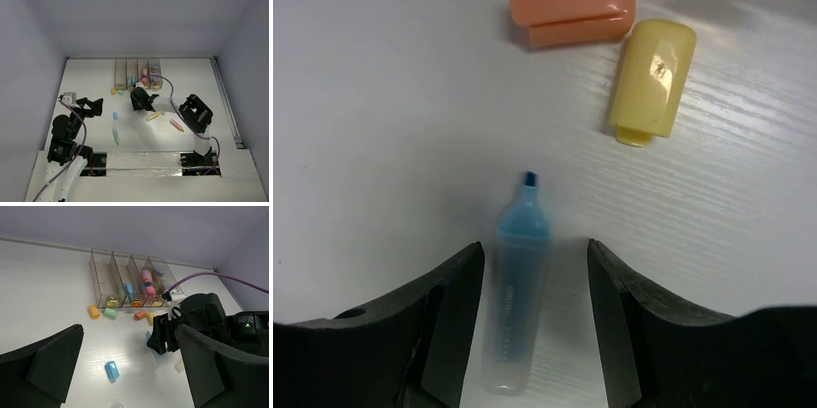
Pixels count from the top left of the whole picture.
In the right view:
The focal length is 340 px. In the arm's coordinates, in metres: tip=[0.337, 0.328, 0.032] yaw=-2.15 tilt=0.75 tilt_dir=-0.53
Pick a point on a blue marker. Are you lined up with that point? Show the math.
Blue marker: at (517, 297)
Going straight down, the gripper lands at: (534, 249)
Offset right in the image: about -0.009 m
Offset up in the image: about -0.021 m
Image right, in the arm's axes = (cos(yaw), sin(yaw)) = (cos(-2.15), sin(-2.15)) = (-0.547, -0.837)
Image up, in the arm's axes = (-sin(yaw), cos(yaw)) = (0.837, -0.547)
Move = offset right * image right + offset up * image up = -0.009 * (-0.547, -0.837) + (-0.021) * (0.837, -0.547) = (-0.013, 0.019) m
New position = tip + move = (0.337, 0.328) + (-0.013, 0.019) = (0.324, 0.347) m
Length of the move = sqrt((-0.013)^2 + 0.019^2) = 0.023 m
Lined up (within 0.02 m)? 0.023 >= 0.02, so no
